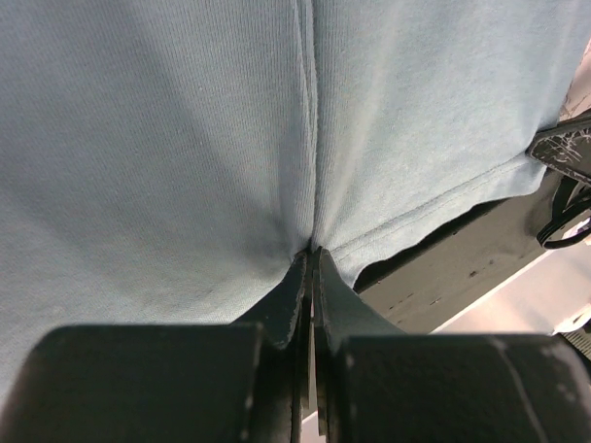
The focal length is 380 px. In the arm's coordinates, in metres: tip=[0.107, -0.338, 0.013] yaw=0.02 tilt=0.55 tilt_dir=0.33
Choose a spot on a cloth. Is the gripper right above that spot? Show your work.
Cloth: at (195, 122)
Where the gripper would land: (309, 255)
Gap right in the image ≈ -0.031 m
Gap up in the image ≈ 0.067 m
Image right, in the arm's axes = (cos(yaw), sin(yaw)) = (cos(0.02), sin(0.02)) = (1.000, 0.020)
Image up, in the arm's axes = (-sin(yaw), cos(yaw)) = (-0.020, 1.000)
Move = gap right × image right + gap up × image up = -0.031 × (1.000, 0.020) + 0.067 × (-0.020, 1.000) = (-0.032, 0.066) m
Target = tip + move = (0.107, -0.338) + (-0.032, 0.066) = (0.075, -0.272) m
Distance to move = √((-0.032)² + 0.066²) = 0.073 m
Lined up (within 0.02 m)? 0.073 ≥ 0.02, so no
